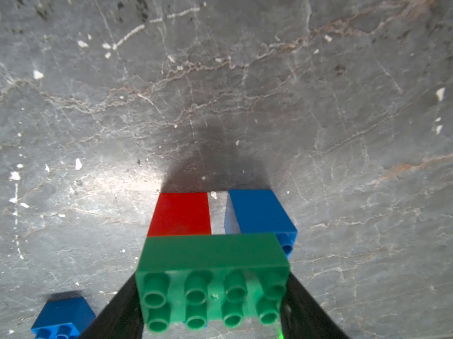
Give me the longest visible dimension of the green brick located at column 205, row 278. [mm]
Approx. 60mm

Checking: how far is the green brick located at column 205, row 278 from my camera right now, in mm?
Approx. 74mm

